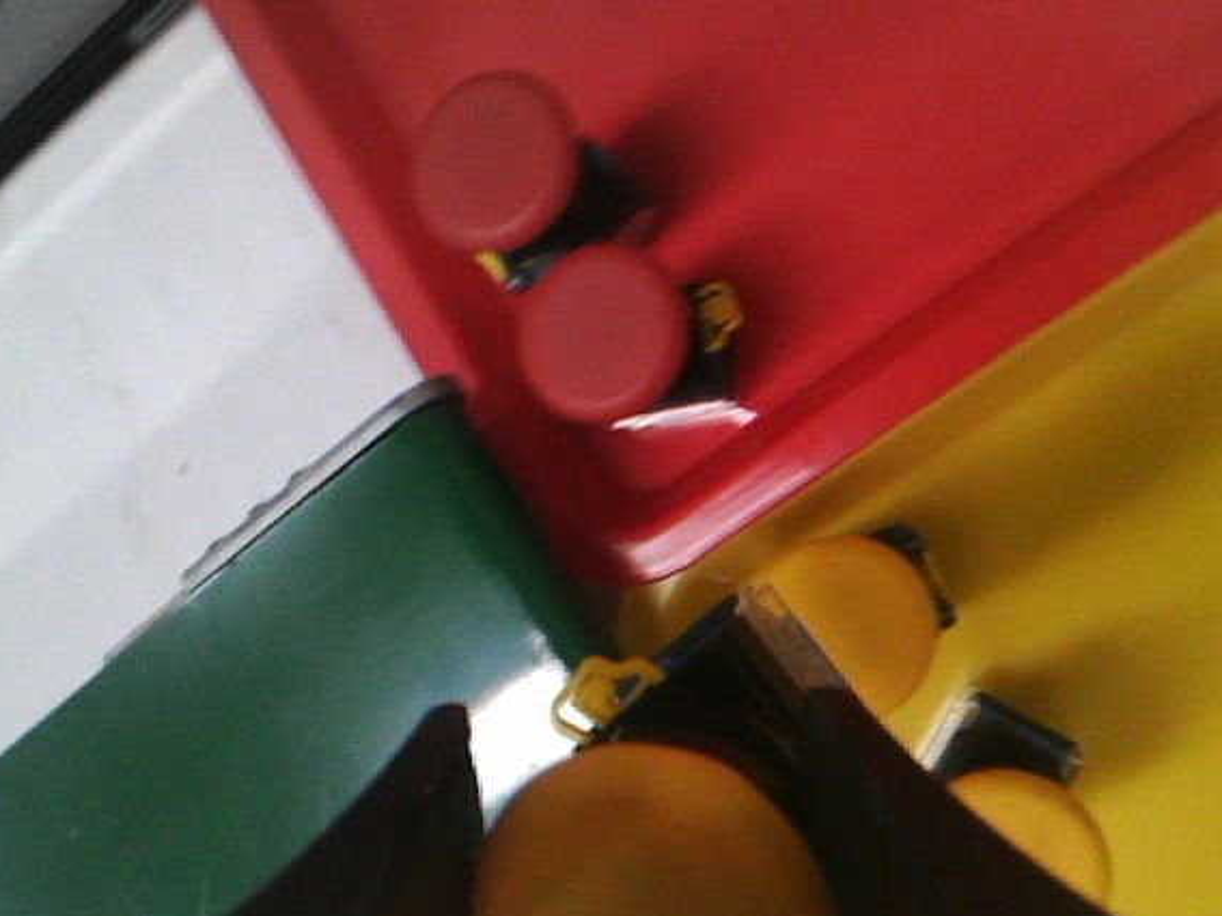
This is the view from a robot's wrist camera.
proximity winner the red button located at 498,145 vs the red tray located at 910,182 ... the red button
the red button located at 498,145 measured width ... 4 centimeters
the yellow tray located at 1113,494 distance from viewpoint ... 27 centimeters
